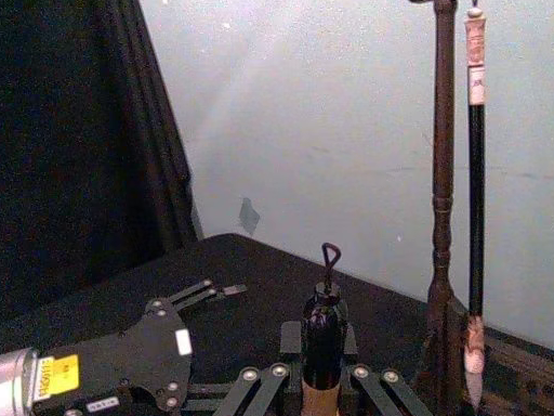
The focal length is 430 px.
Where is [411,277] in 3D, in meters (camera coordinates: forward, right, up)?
(0.531, 0.170, -0.088)

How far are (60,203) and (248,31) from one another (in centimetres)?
51.6

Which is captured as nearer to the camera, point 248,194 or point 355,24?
point 355,24

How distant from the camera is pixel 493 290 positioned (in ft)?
1.47

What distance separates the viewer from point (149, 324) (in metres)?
0.31

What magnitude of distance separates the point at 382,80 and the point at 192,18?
0.40 metres

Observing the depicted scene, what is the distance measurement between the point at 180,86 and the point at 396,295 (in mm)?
558

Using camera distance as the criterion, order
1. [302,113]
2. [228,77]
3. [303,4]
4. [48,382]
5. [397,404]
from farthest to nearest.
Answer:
[228,77], [302,113], [303,4], [48,382], [397,404]

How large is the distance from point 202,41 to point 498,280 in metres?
0.57

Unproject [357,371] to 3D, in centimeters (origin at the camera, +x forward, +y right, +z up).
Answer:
(13.6, 2.6, -5.2)

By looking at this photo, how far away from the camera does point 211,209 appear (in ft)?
2.94

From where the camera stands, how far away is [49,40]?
31.52 inches

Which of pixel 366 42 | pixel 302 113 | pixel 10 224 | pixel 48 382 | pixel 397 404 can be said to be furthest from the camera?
pixel 10 224

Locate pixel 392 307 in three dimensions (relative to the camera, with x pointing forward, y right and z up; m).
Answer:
(0.527, 0.144, -0.123)

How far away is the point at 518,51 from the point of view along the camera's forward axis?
13.83 inches

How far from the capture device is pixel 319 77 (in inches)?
21.21

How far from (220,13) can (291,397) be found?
0.64 meters

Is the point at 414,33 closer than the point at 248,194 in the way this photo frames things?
Yes

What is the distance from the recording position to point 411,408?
11.8 cm

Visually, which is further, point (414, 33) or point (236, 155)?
point (236, 155)

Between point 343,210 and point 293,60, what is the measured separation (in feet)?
0.70

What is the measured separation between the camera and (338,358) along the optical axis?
0.13 m

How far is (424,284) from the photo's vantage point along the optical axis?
0.52 meters
